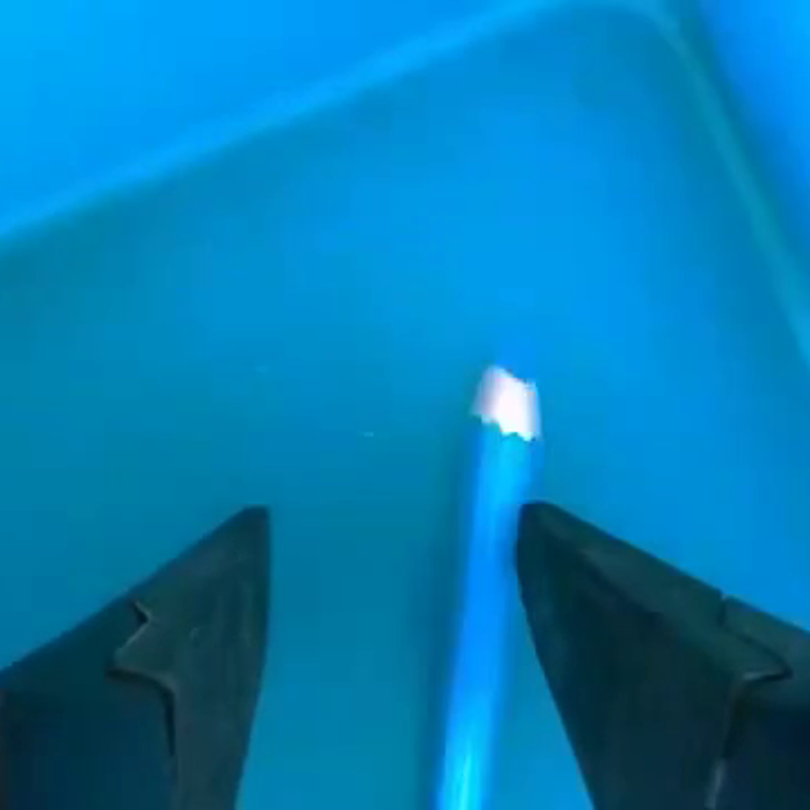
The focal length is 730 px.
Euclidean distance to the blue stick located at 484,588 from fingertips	19 millimeters
